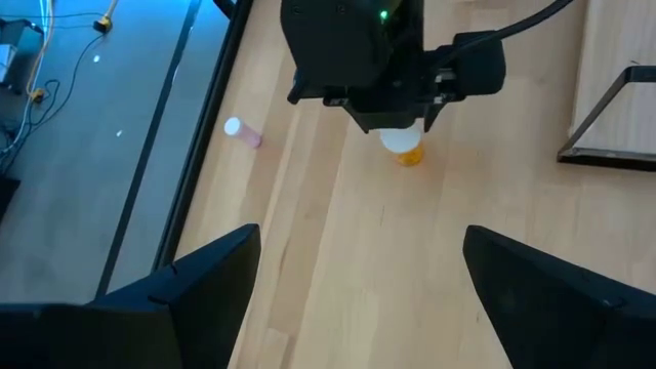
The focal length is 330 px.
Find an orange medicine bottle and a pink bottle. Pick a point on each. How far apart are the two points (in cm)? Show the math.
Orange medicine bottle: at (407, 151), depth ≈ 37.6 cm
Pink bottle: at (244, 133), depth ≈ 48.3 cm
Offset in the image plane ≈ 21.6 cm
Depth offset = 48.3 - 37.6 = 10.7 cm
Straight-line distance = √(offset in the image plane² + depth offset²) = √(21.6² + 10.7²) = 24.1 cm
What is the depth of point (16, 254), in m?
2.007
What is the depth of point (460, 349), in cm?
35.7
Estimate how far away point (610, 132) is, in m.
0.317
